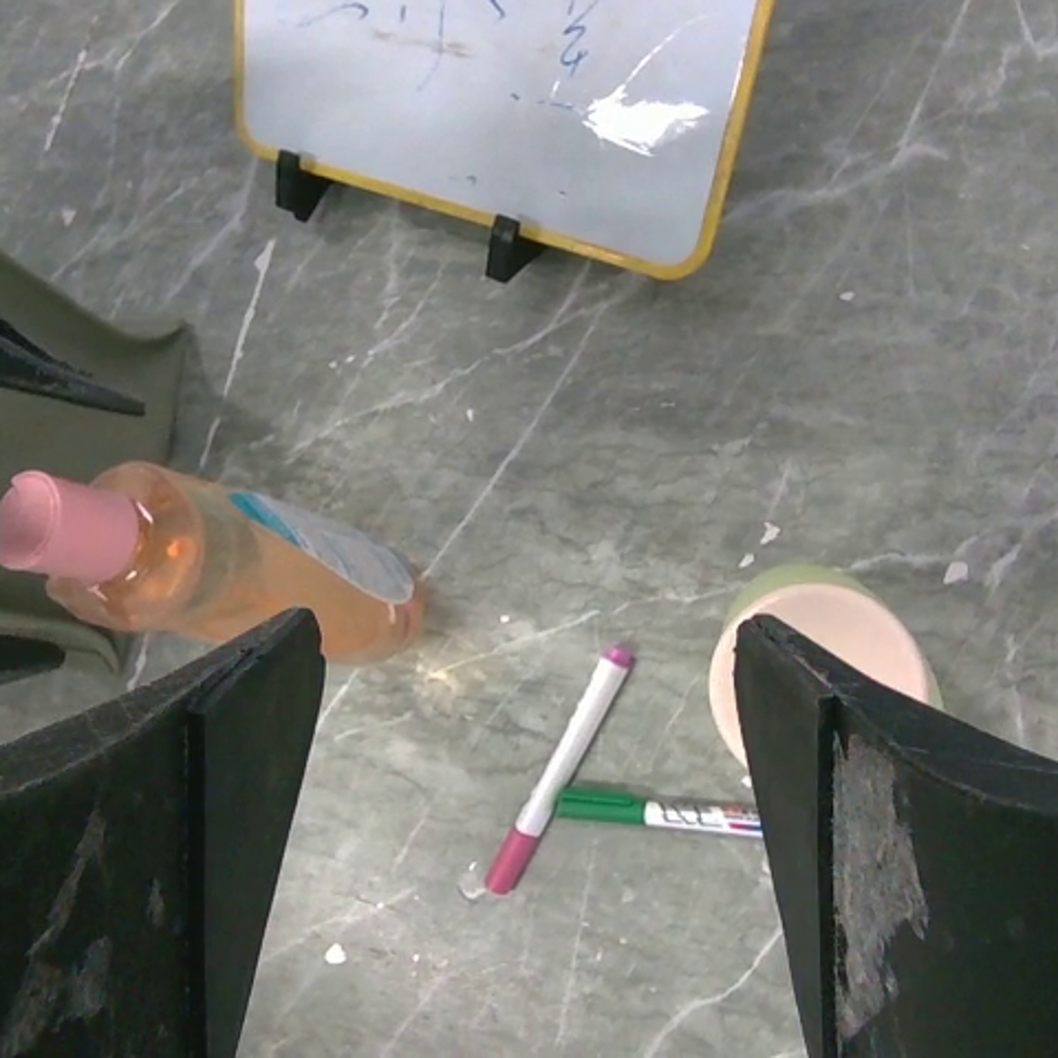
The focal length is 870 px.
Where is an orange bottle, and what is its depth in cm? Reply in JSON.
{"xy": [150, 549], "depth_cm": 27.9}
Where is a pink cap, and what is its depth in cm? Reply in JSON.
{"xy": [56, 527], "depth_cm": 25.3}
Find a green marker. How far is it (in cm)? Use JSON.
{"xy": [580, 803], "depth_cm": 38.0}
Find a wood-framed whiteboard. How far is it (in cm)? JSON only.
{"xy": [576, 120], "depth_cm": 39.7}
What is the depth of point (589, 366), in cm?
43.1
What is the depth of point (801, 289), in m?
0.403
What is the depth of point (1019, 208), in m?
0.377
